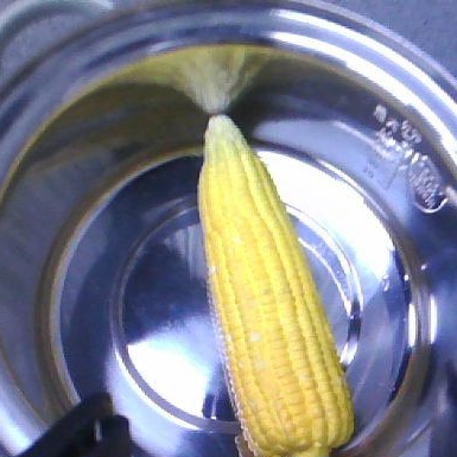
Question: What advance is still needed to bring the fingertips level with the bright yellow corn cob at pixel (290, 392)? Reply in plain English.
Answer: Only counting the approach direction, the bright yellow corn cob at pixel (290, 392) is forward of the fingertip plane by 11.6 cm.

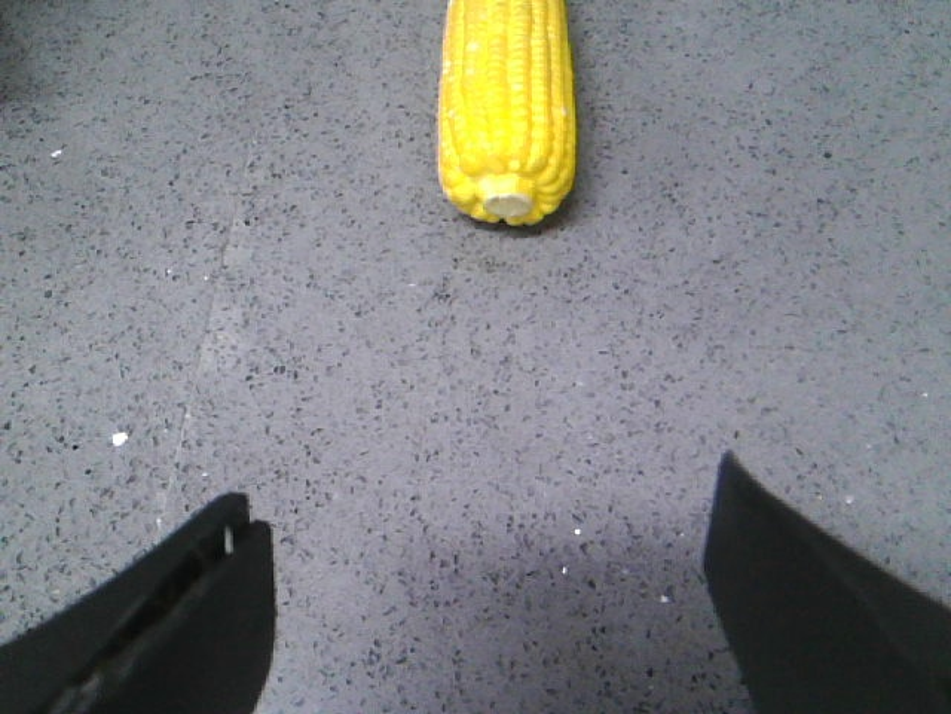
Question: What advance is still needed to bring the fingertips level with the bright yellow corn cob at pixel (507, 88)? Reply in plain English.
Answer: Only counting the approach direction, the bright yellow corn cob at pixel (507, 88) is forward of the fingertip plane by 17.8 cm.

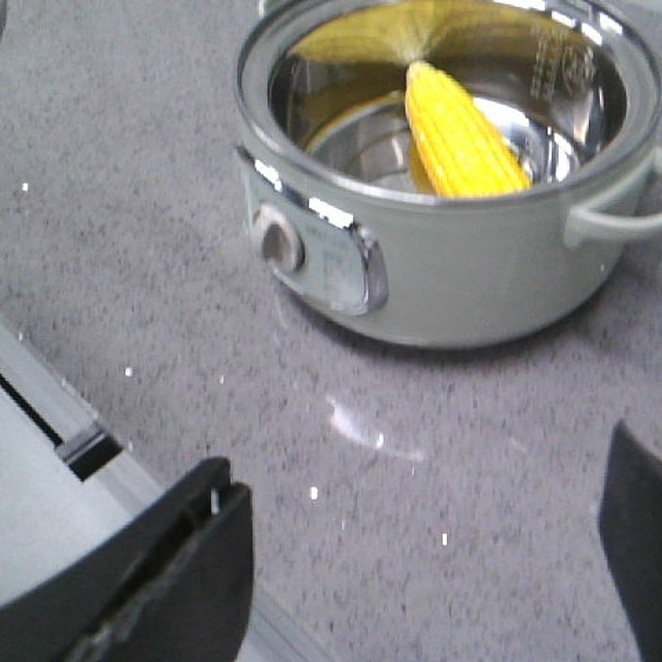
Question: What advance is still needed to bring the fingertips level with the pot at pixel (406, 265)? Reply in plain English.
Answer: Only counting the approach direction, the pot at pixel (406, 265) is forward of the fingertip plane by 22.7 cm.

